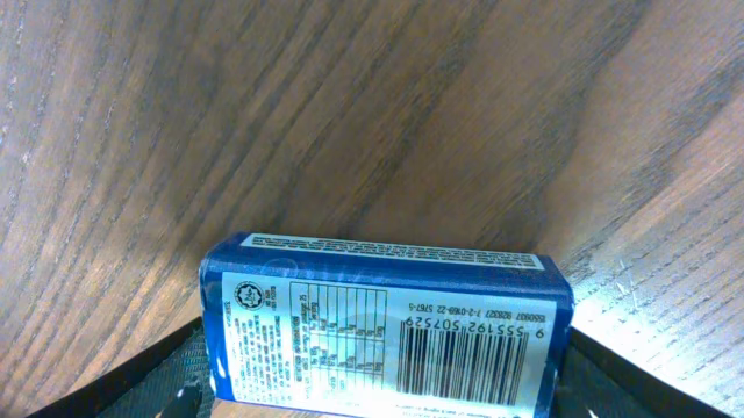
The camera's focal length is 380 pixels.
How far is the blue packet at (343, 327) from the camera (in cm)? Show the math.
Physical size ≈ 7.5 cm
Edges: (204, 317), (565, 345)
Size in pixels = √((565 - 204)² + (345 - 317)²) = 362 px
Distance = focal length × physical size / size in pixels = 380 × 7.5 / 362 = 7.9 cm
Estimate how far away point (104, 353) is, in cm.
12.5
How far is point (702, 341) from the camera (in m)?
0.091
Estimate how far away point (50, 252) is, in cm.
11.5
